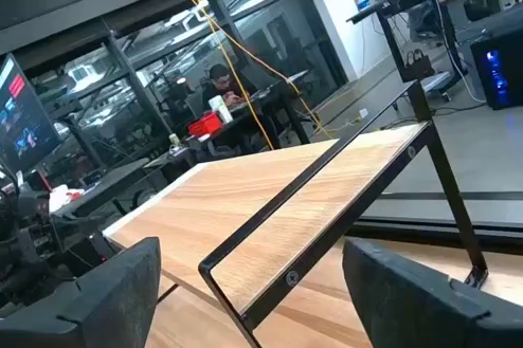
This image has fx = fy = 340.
1. Based on the wrist camera, what up or down move of the end effector aligns it with the black frame rail @ (247, 321)? (Unit: centimetres) Positive means down.
6.8
2. Can you tell how far the black frame rail @ (247, 321) is from the camera? (Unit: centimetres)
17.5
